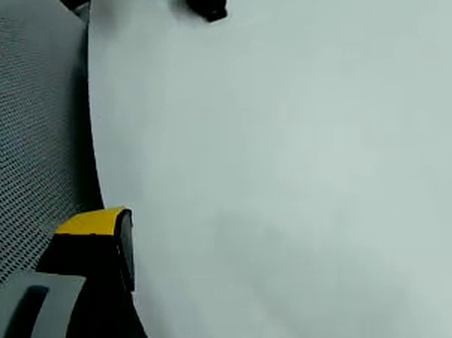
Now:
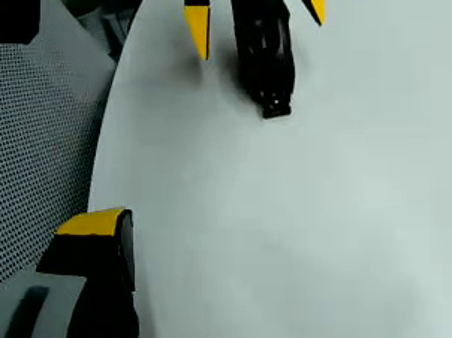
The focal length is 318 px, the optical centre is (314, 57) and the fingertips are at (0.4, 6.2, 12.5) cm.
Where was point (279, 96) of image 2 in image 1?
[216, 8]
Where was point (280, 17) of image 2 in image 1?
out of view
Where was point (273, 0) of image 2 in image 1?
out of view
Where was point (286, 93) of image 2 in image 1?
[221, 4]
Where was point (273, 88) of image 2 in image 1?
[212, 2]
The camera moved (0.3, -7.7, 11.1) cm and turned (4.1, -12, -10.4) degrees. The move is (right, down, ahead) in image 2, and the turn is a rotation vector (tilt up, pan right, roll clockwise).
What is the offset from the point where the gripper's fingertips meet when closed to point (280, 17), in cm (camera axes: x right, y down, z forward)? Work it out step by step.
Match in image 1: out of view, so can't triangulate
Depth ≈ 25.9 cm
Right of the camera = (x − centre x) × depth / focal length = (280 − 314) × 25.9 / 318 = -2.8 cm
Down from the camera = (y − centre y) × depth / focal length = (17 − 57) × 25.9 / 318 = -3.3 cm
Offset = (right, down, depth) − fingertips = (-2.8, -3.3, 25.9) − (0.4, 6.2, 12.5) = (-3.2, -9.5, 13.4) cm
Between the fingers? no
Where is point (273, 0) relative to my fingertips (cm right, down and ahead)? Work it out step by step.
Match in image 1: out of view, so can't triangulate
Depth ≈ 26.4 cm
Right of the camera = (x − centre x) × depth / focal length = (273 − 314) × 26.4 / 318 = -3.4 cm
Down from the camera = (y − centre y) × depth / focal length = (0 − 57) × 26.4 / 318 = -4.7 cm
Offset = (right, down, depth) − fingertips = (-3.4, -4.7, 26.4) − (0.4, 6.2, 12.5) = (-3.8, -10.9, 13.9) cm
Between the fingers? no
